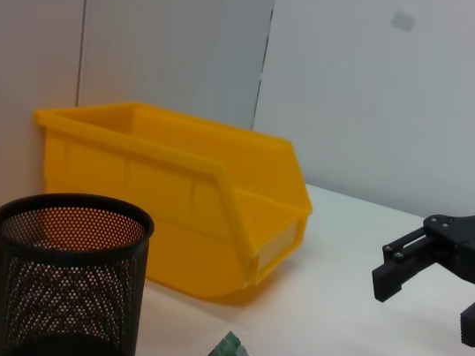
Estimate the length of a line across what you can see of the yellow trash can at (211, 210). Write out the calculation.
True span ≈ 23.9 cm
Endpoints: (44, 169), (304, 234)
Apparent span = sqrt((304 - 44)^2 + (234 - 169)^2) = 268 px
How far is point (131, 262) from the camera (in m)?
0.279
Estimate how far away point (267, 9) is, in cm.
82.3
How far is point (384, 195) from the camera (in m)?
0.809
